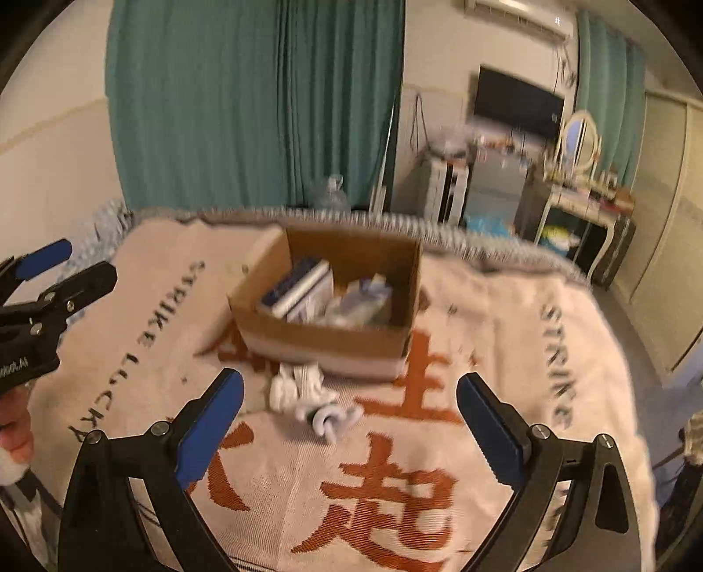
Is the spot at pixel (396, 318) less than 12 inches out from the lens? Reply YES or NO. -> NO.
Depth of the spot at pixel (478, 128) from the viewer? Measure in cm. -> 158.8 centimetres.
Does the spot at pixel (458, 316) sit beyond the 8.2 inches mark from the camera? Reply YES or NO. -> YES.
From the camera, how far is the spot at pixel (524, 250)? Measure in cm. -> 57.5 centimetres.
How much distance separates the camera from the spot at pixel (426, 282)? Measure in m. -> 0.494 metres.
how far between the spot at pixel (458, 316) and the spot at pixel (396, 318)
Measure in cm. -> 11.5 centimetres.
